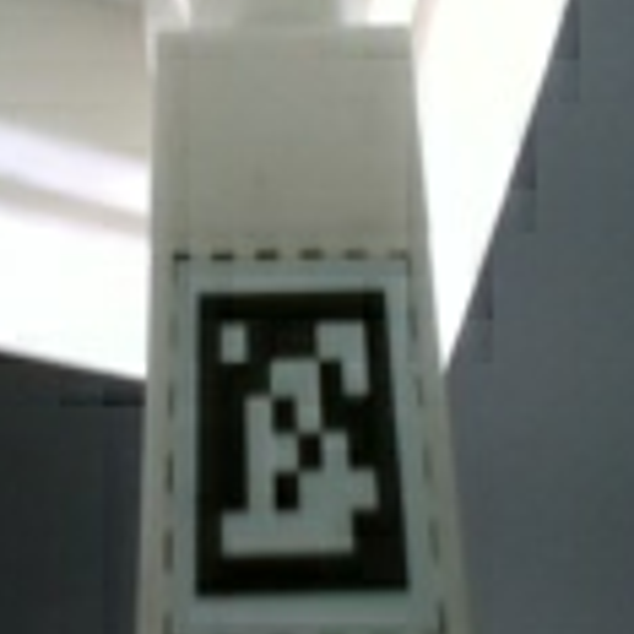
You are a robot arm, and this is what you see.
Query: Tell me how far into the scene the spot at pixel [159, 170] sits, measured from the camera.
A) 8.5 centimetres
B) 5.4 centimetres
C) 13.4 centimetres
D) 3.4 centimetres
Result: A) 8.5 centimetres
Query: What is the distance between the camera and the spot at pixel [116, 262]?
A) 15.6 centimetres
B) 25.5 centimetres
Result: A) 15.6 centimetres
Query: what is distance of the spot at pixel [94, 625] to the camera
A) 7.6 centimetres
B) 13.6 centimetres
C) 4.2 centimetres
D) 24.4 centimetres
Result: D) 24.4 centimetres
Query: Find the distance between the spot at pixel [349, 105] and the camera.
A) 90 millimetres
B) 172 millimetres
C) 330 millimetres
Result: A) 90 millimetres
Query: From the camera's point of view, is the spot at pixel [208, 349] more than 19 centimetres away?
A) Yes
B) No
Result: B) No
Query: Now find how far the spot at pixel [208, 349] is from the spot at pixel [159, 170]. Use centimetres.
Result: 1.3 centimetres
